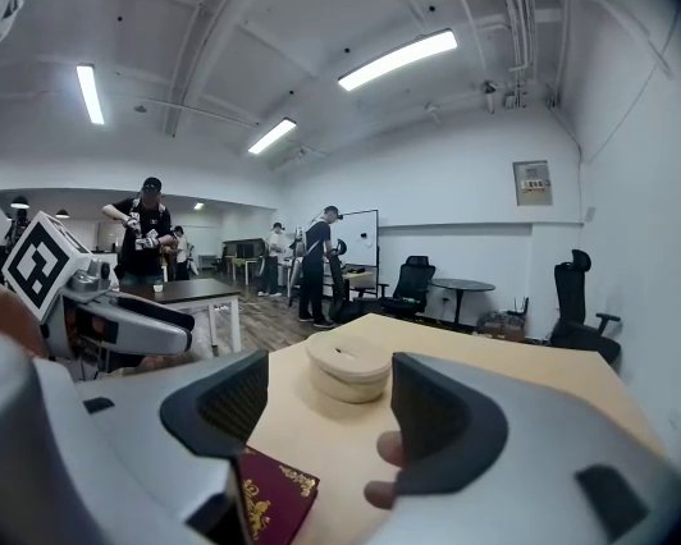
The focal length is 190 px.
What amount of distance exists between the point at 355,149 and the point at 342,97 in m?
1.04

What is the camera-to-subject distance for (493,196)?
193.0cm

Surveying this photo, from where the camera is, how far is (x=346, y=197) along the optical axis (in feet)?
11.07

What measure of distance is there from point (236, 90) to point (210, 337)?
345.9cm

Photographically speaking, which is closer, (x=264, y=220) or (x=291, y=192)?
(x=291, y=192)

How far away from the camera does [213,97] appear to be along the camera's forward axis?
190.4 centimetres

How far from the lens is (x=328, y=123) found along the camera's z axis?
2707 millimetres

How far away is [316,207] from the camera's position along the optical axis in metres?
3.86

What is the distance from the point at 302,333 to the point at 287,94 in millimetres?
3418

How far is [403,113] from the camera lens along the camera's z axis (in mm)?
2233

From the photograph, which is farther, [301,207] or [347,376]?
[301,207]

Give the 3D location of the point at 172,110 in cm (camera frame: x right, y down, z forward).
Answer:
(-272.5, -262.7, 184.8)

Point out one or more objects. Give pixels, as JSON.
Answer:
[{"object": "maroon book", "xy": [275, 502]}]

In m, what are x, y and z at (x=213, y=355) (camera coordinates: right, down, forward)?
(-1.254, 0.847, 1.626)

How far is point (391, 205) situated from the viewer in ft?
9.33

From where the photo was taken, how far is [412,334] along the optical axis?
71.4 cm

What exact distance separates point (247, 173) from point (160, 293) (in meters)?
3.86

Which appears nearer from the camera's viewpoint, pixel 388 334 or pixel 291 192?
pixel 388 334
